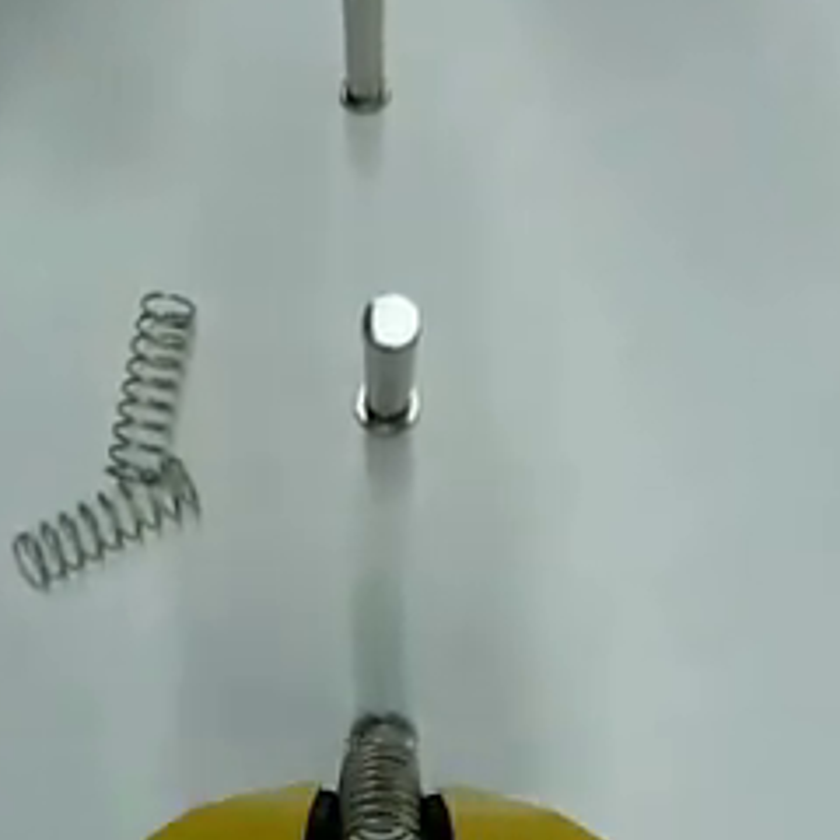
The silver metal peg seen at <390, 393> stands 59 mm high.
